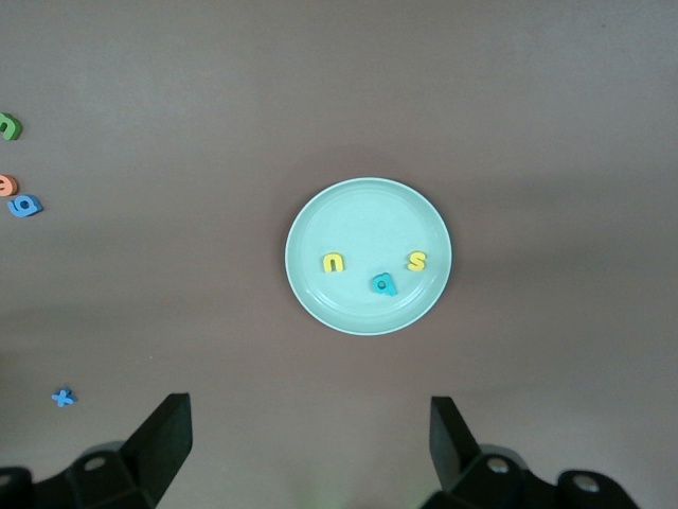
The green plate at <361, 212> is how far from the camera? approx. 495 millimeters
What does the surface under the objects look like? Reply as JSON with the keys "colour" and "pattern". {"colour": "greyish brown", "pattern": "plain"}
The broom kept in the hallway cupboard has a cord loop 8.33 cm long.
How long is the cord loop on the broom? The cord loop on the broom is 8.33 cm long.
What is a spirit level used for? A spirit level is used to check whether a surface is perfectly horizontal or vertical.
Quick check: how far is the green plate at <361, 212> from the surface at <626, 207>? approx. 319 millimeters
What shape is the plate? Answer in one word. Round
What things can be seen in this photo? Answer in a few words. A plate, small colourful letters, black gripper parts
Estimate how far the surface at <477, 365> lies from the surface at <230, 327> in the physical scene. approx. 339 millimeters
